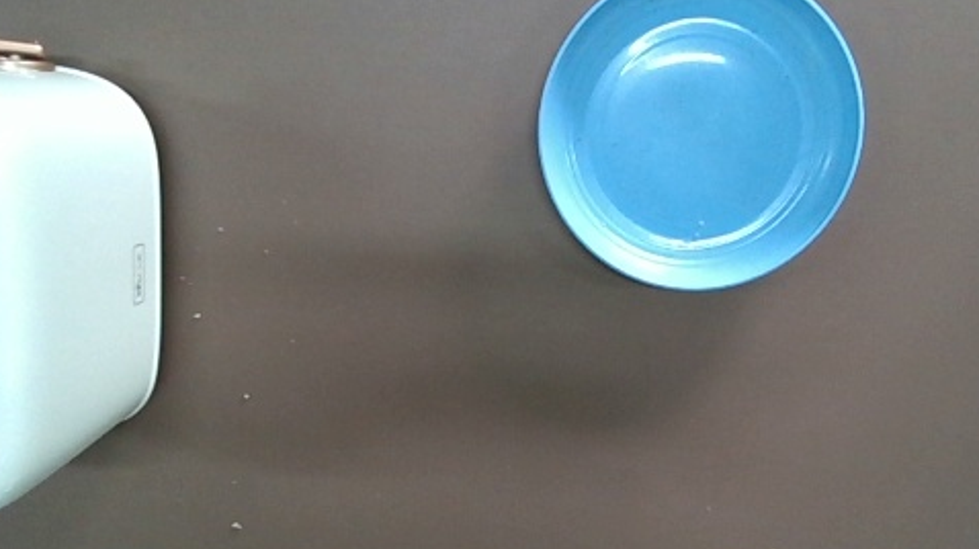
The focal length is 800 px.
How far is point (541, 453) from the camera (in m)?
0.56
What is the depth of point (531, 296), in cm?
53.1
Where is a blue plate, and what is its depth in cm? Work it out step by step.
Position in the image: (701, 107)
Endpoints: (539, 125), (863, 125)
Size in the image = 863 - 539 = 324 px
Physical size: about 19.7 cm
Distance from the camera = focal length * physical size / size in the image = 800 * 19.7 / 324 = 48.6 cm
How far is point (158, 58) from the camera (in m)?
0.49
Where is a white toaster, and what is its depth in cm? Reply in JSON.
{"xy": [15, 162], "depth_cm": 36.5}
